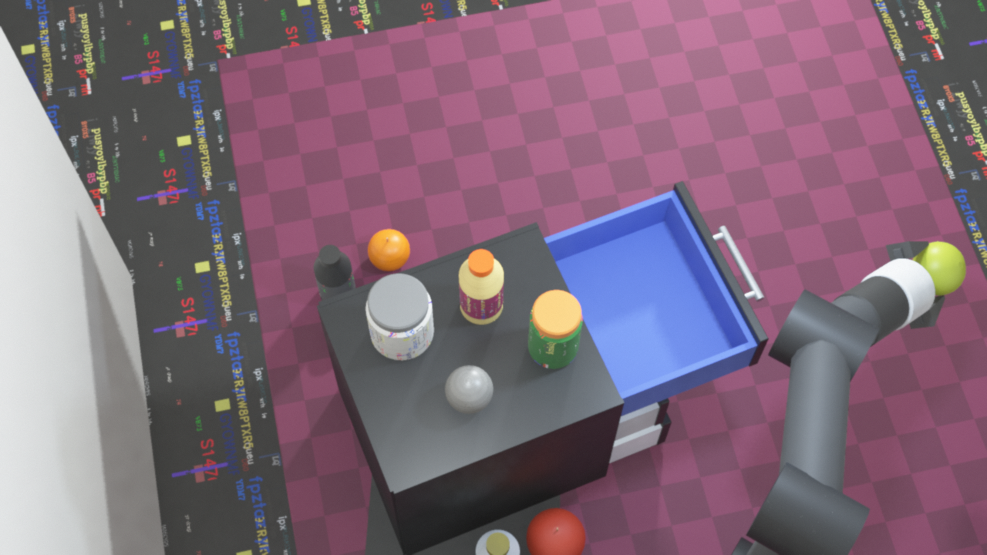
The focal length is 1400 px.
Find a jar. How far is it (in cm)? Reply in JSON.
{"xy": [554, 329], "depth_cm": 160.6}
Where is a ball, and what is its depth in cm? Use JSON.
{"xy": [469, 389], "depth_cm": 162.7}
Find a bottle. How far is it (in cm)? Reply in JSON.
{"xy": [333, 272], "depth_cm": 195.5}
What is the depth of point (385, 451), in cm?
165.2
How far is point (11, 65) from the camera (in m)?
2.096
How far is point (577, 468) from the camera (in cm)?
184.4
